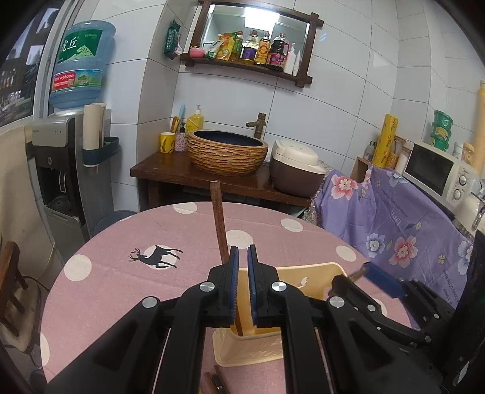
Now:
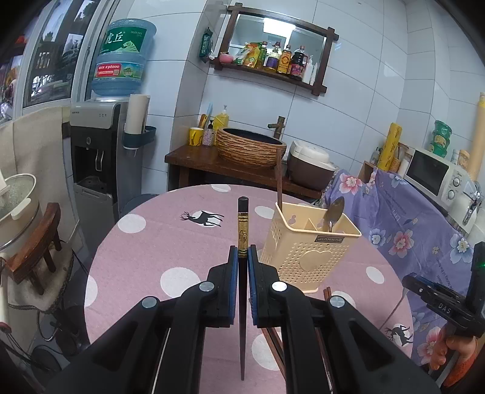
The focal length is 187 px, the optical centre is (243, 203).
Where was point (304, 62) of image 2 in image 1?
[285, 51]
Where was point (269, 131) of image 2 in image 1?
[249, 131]
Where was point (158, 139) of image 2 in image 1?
[124, 150]
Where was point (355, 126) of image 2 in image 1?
[346, 119]
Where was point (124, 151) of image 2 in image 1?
[84, 169]
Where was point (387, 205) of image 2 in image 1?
[386, 206]
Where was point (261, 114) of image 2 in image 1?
[239, 112]
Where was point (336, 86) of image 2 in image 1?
[322, 77]
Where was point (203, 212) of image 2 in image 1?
[157, 247]
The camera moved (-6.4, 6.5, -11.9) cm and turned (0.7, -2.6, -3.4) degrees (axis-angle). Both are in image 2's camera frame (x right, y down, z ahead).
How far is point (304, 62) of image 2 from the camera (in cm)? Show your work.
Match in image 1: (285, 51)
Lens distortion: too large to triangulate
Depth ≈ 85.7 cm
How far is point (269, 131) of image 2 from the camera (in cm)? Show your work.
Match in image 1: (249, 131)
Lens distortion: small
Corrected for the turn = (249, 131) rotated by (-0.7, 2.6, 3.4) degrees = (262, 134)
Parallax in x = 262 - 269 = -7 px, too small to triangulate
Depth ≈ 117.9 cm
